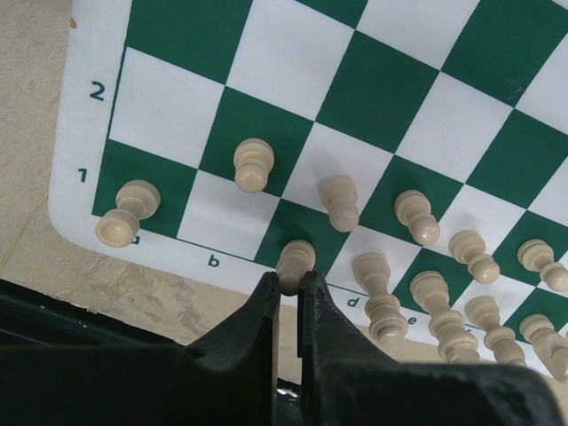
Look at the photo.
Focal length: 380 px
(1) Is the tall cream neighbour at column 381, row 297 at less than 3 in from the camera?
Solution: no
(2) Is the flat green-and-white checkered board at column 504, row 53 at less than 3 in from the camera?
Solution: no
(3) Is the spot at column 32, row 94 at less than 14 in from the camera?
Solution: yes
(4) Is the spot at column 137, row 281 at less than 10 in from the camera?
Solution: yes
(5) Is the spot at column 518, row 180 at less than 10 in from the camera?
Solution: yes
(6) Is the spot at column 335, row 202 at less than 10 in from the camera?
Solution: yes
